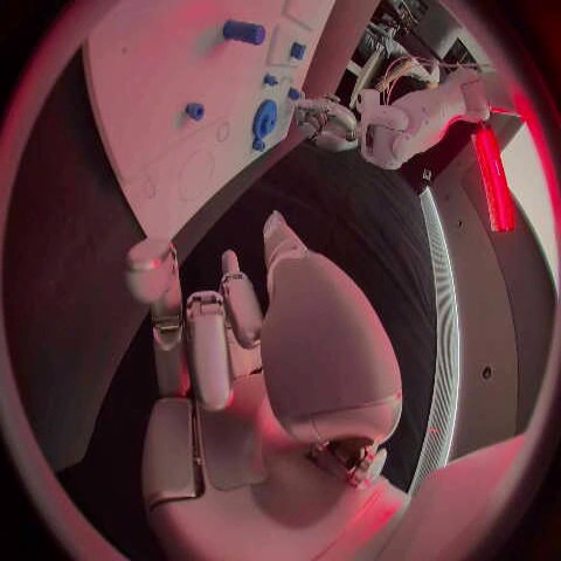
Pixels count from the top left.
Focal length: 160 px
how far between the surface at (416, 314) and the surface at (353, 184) Approx. 1016 mm
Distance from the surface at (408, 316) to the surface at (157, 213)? Approx. 1320 mm
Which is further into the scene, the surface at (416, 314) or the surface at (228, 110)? The surface at (416, 314)
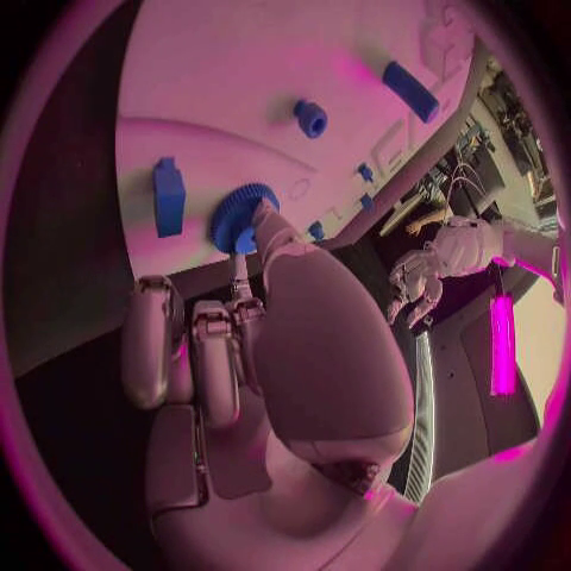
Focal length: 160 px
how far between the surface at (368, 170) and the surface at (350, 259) Approx. 1481 mm
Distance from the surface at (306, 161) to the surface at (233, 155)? Approx. 61 mm
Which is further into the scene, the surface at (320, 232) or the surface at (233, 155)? The surface at (320, 232)
